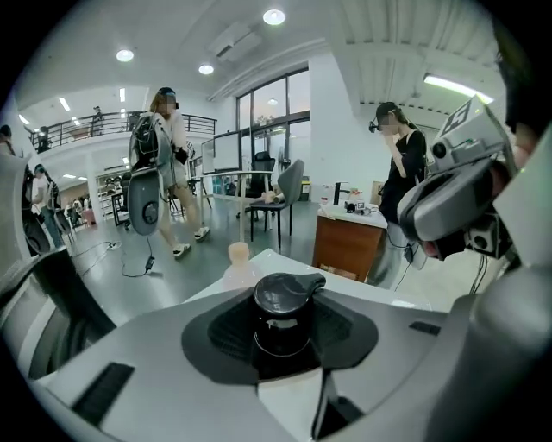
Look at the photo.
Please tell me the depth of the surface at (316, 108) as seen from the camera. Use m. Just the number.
2.89
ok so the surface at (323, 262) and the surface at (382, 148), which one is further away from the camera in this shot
surface at (382, 148)
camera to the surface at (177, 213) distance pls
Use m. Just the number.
2.50
